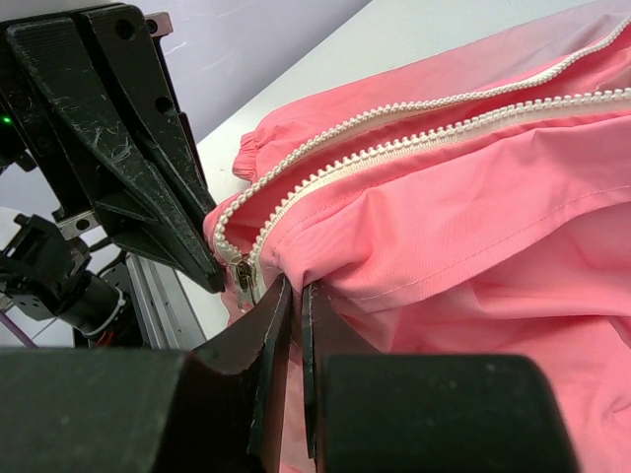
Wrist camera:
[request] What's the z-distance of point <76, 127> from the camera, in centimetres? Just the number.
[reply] 15
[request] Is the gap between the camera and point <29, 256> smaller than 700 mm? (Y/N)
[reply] Y
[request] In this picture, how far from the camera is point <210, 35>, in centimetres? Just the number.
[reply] 69
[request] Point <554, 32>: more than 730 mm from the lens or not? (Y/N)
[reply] N
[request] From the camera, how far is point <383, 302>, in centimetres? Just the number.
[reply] 13
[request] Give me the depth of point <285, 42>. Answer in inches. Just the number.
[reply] 30
